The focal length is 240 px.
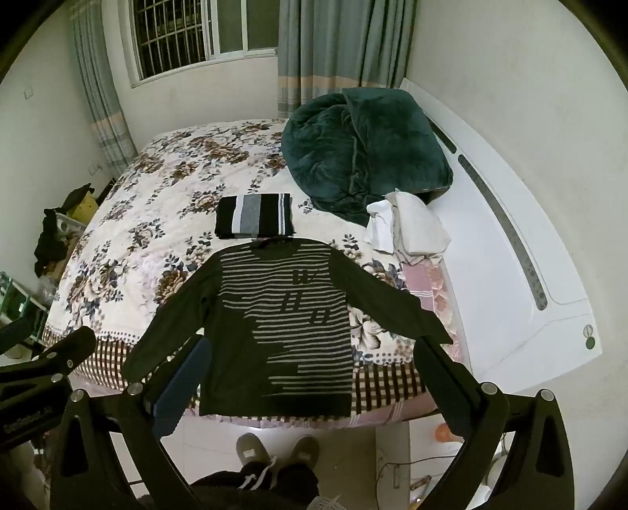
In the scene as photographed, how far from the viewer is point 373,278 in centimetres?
92.8

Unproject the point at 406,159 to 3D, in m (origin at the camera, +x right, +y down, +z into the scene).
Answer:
(0.450, -0.512, 1.003)

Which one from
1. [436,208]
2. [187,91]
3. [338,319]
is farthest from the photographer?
[187,91]

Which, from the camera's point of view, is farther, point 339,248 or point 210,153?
point 210,153

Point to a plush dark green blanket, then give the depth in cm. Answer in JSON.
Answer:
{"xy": [365, 149], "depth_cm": 109.2}

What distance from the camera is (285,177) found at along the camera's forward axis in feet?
4.14

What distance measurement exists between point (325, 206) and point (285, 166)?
39.7 centimetres

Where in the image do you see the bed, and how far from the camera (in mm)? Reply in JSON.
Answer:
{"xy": [130, 251], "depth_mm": 954}

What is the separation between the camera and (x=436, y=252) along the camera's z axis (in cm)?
100.1

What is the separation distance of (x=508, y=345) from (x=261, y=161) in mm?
1513

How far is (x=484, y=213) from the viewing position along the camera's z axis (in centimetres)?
78.9

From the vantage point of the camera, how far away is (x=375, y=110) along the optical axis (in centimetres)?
104.4

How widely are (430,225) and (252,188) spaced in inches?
35.25

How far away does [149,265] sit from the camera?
0.91 m

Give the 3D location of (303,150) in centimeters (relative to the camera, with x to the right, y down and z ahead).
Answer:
(-3.4, -60.5, 114.6)

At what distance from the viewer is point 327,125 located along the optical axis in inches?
44.26

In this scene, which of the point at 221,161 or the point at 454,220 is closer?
the point at 454,220

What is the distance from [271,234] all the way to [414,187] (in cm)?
68.9

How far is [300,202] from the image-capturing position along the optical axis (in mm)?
1168

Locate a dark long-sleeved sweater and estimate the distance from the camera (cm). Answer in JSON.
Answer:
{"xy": [275, 326], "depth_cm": 80.4}
